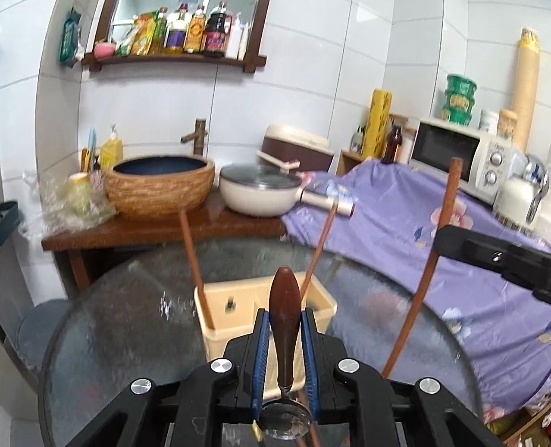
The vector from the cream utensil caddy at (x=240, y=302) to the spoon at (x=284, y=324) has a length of 20 cm.
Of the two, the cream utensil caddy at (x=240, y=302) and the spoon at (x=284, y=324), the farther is the cream utensil caddy.
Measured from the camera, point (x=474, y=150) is 75 cm away.
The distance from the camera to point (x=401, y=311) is 51 cm.
